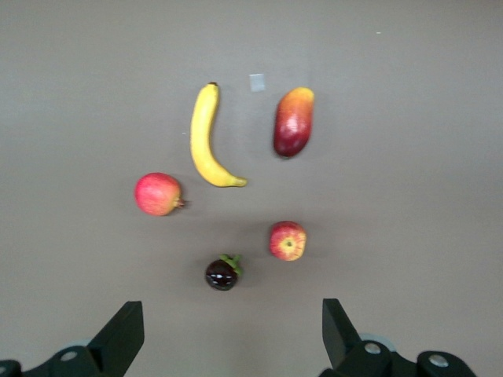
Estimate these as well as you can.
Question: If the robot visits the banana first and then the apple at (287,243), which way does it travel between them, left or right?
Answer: Right.

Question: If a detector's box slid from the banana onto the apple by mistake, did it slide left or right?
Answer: Right.

